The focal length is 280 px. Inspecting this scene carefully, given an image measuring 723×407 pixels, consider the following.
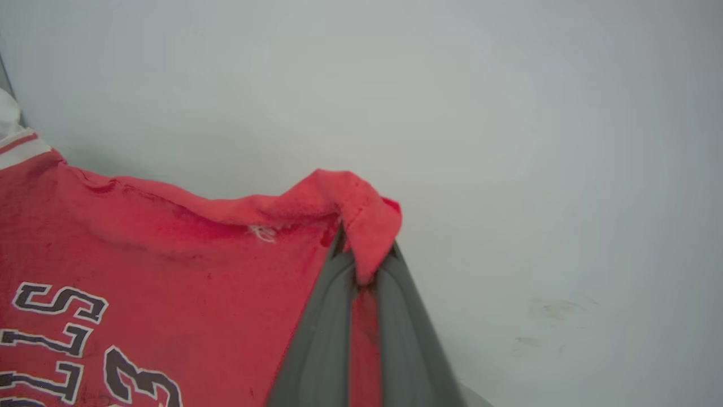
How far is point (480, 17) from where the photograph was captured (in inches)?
12.45

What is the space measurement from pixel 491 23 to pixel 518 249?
0.32m

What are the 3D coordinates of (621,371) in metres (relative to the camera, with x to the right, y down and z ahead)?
(0.481, 0.314, 0.480)

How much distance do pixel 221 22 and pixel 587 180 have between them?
1.884ft

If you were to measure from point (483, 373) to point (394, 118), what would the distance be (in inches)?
22.47

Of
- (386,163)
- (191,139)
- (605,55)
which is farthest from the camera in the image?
(191,139)

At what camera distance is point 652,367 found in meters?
0.46

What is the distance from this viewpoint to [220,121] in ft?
1.65

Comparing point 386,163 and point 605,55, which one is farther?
point 386,163

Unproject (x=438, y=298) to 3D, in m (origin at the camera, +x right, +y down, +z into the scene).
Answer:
(0.151, 0.188, 0.532)

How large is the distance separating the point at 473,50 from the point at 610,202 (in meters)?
0.27

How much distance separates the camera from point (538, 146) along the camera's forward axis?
35.9 cm

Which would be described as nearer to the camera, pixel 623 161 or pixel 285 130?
pixel 623 161

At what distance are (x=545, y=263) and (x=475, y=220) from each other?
5.13 inches

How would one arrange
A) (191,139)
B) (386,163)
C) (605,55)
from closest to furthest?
(605,55) → (386,163) → (191,139)

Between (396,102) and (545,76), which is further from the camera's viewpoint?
(396,102)

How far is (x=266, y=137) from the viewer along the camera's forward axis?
19.14 inches

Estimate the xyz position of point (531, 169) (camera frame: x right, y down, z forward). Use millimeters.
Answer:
(234, -43, 375)

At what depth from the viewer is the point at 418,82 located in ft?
1.21

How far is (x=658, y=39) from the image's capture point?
0.849ft

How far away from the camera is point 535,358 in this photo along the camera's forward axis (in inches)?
20.68

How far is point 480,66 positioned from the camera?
13.32 inches

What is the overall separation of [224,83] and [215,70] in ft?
0.08
